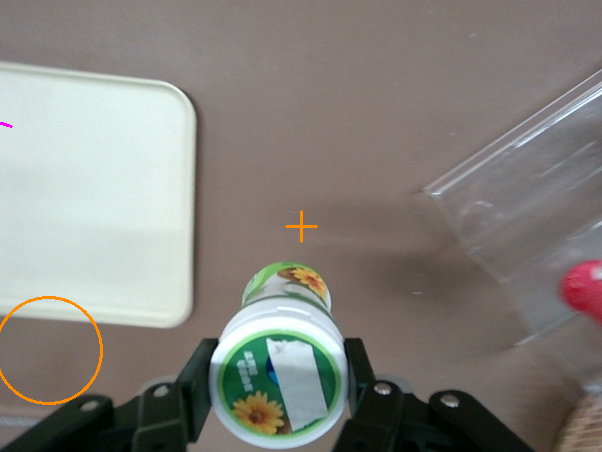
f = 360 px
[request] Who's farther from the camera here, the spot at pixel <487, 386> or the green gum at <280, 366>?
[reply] The spot at pixel <487, 386>
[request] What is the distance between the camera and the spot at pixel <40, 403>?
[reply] 45.4 centimetres
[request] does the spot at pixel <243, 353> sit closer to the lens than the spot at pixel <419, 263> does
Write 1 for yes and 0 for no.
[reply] 1
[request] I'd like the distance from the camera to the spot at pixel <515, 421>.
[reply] 47.9 centimetres
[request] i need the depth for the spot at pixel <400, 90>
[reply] 36.6 centimetres
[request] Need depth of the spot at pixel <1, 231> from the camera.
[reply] 39.1 centimetres
